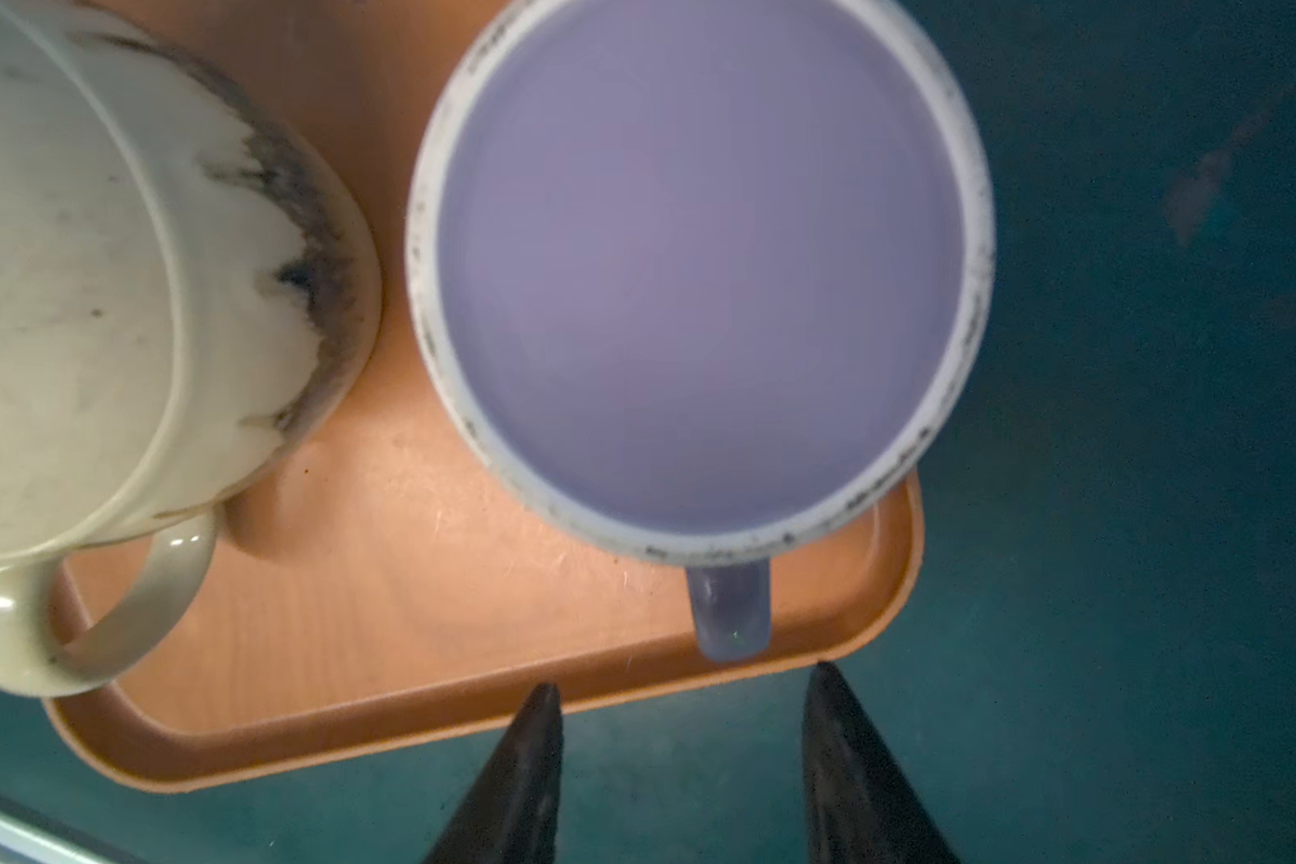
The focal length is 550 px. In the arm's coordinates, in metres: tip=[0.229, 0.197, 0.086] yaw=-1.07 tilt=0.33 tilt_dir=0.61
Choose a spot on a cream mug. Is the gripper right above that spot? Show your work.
Cream mug: at (31, 281)
Spot straight below the gripper: (658, 529)
Gap right in the image ≈ -0.087 m
Gap up in the image ≈ 0.067 m
Image right, in the arm's axes = (cos(yaw), sin(yaw)) = (cos(-1.07), sin(-1.07)) = (0.480, -0.877)
Image up, in the arm's axes = (-sin(yaw), cos(yaw)) = (0.877, 0.480)
Move = gap right · image right + gap up · image up = -0.087 · (0.480, -0.877) + 0.067 · (0.877, 0.480) = (0.017, 0.108) m
Target = tip + move = (0.229, 0.197) + (0.017, 0.108) = (0.246, 0.305) m
Distance to move = √(0.017² + 0.108²) = 0.109 m
Lined up (within 0.02 m)? 0.109 ≥ 0.02, so no
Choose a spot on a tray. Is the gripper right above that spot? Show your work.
Tray: at (340, 709)
Spot straight below the gripper: (658, 529)
Gap right in the image ≈ -0.103 m
Gap up in the image ≈ -0.057 m
Image right, in the arm's axes = (cos(yaw), sin(yaw)) = (cos(-1.07), sin(-1.07)) = (0.480, -0.877)
Image up, in the arm's axes = (-sin(yaw), cos(yaw)) = (0.877, 0.480)
Move = gap right · image right + gap up · image up = -0.103 · (0.480, -0.877) + (-0.057) · (0.877, 0.480) = (-0.099, 0.063) m
Target = tip + move = (0.229, 0.197) + (-0.099, 0.063) = (0.130, 0.260) m
Distance to move = √((-0.099)² + 0.063²) = 0.117 m
Lined up (within 0.02 m)? 0.117 ≥ 0.02, so no
